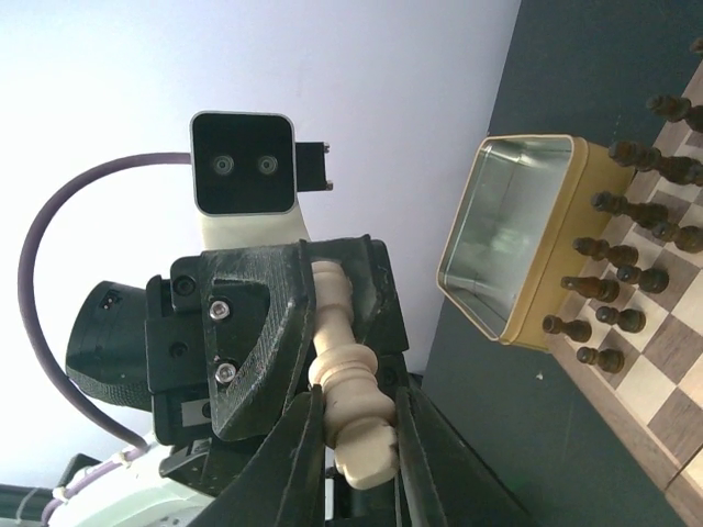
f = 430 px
Q: Guess how far point column 422, row 132 is from the lens. Answer in mm. Format: JSON
A: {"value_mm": 674}
Q: Roughly how much farther back than point column 424, row 406 is point column 499, row 381 in mm? Format: JSON
A: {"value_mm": 373}
Q: is there a gold tin here
Format: JSON
A: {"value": true}
